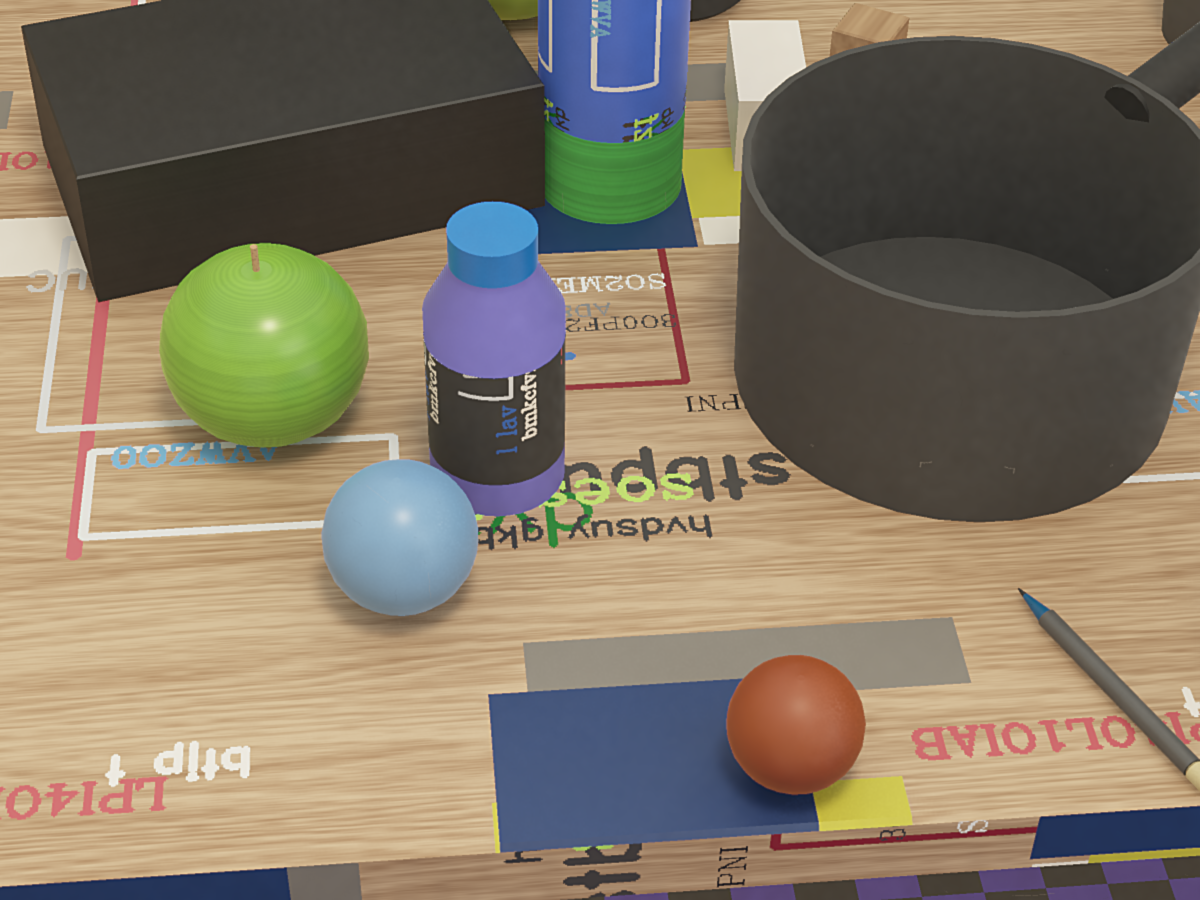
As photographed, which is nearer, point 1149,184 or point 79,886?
point 79,886

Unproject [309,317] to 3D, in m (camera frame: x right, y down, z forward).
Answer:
(-0.100, -0.046, 0.762)

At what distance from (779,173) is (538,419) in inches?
5.99

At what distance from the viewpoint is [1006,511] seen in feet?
2.545

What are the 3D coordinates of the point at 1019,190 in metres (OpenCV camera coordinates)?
(0.166, -0.103, 0.872)

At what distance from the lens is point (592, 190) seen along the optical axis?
2.937ft

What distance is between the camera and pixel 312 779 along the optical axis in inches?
27.13

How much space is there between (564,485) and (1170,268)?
0.795 feet

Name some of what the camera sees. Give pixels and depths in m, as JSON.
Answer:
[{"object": "ball", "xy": [399, 537], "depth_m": 0.706}, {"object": "pen", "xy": [1117, 690], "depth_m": 0.713}]

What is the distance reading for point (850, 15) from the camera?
0.978 m

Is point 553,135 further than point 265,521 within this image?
Yes

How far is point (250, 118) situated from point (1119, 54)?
40.6cm

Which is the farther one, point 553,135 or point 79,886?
point 553,135

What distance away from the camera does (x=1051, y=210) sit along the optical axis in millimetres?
870

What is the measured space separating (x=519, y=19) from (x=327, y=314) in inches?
11.36

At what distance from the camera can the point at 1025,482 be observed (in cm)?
76.6

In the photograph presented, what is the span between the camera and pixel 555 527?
774 mm

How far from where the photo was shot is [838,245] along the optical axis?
88.6 centimetres
